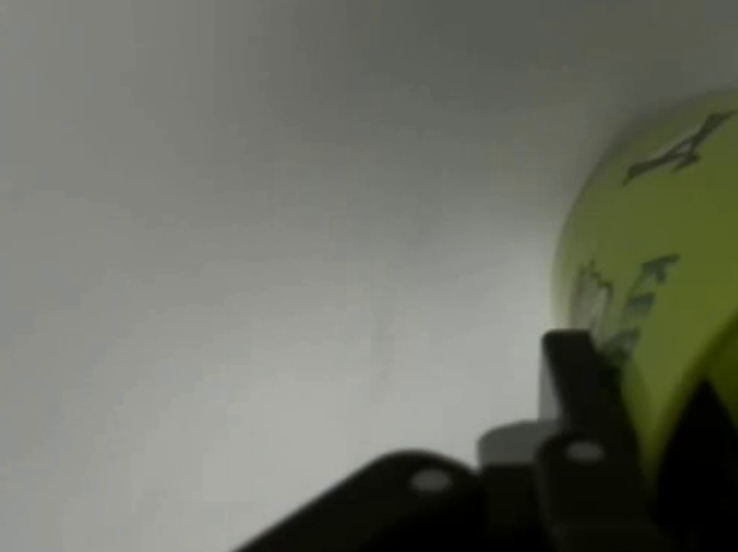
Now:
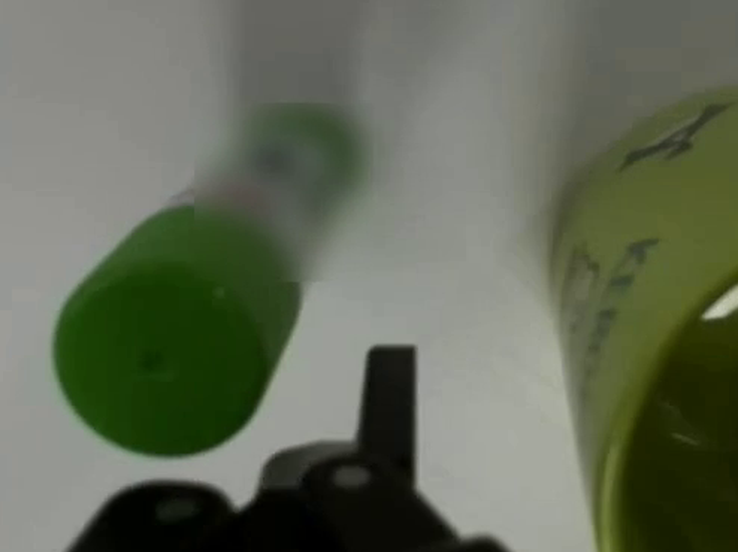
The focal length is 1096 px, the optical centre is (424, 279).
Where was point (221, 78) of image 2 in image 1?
out of view
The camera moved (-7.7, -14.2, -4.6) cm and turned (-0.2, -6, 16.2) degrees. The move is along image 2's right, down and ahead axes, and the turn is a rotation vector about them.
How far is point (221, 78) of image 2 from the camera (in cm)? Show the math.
Match in image 1: out of view, so can't triangulate
Depth ≈ 21.7 cm
